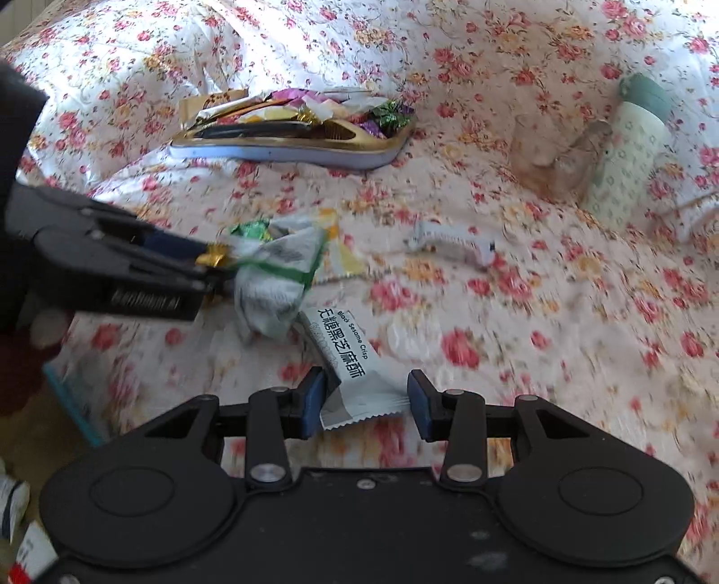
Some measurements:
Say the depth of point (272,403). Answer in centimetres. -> Roughly 8.3 centimetres from the viewpoint.
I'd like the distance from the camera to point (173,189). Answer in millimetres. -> 312 millimetres.
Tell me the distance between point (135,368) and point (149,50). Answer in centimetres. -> The distance is about 47.2 centimetres.
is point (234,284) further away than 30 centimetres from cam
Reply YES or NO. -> NO
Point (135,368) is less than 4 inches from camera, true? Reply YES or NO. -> NO
